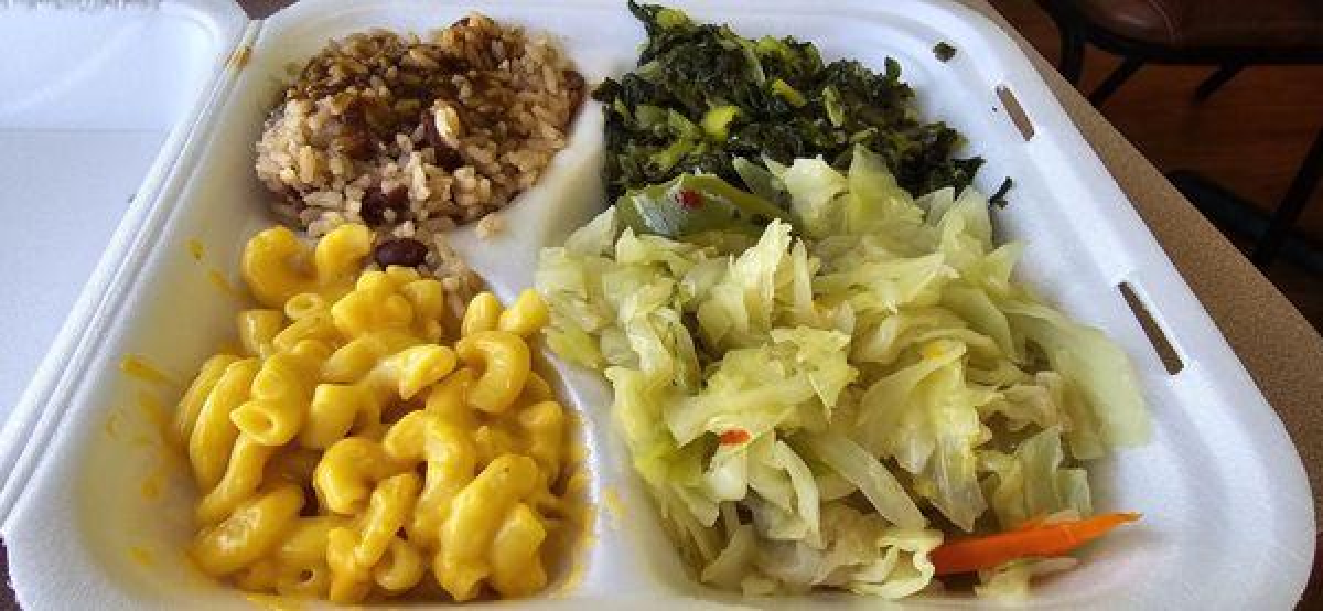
The z-distance from the camera to the orange carrot slice @ 1022,543 is 27.4 cm.
A ruler laid along the orange carrot slice @ 1022,543 would read about 4.3 cm.
